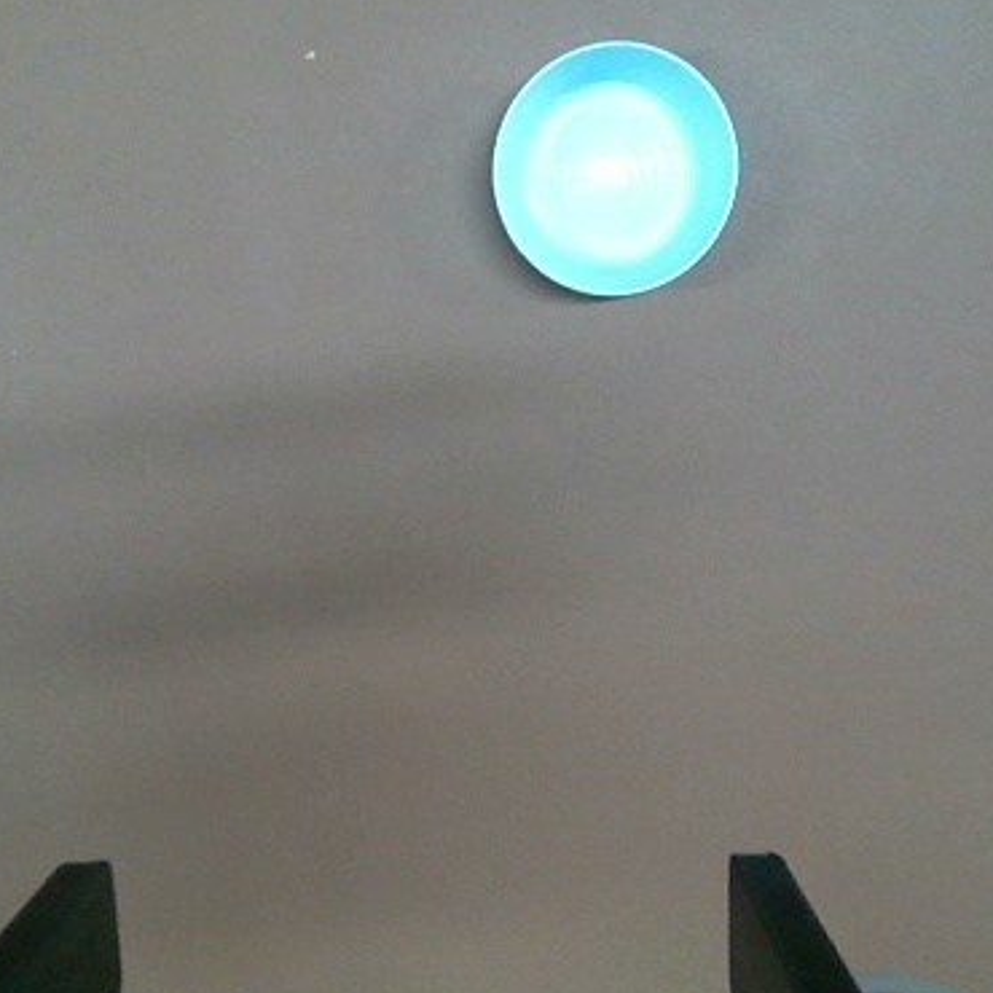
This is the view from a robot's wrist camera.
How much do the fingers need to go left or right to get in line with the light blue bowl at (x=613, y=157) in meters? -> right: 0.077 meters
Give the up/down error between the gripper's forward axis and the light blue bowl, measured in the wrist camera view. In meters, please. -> up: 0.190 meters
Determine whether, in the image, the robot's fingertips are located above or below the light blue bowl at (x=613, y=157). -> below
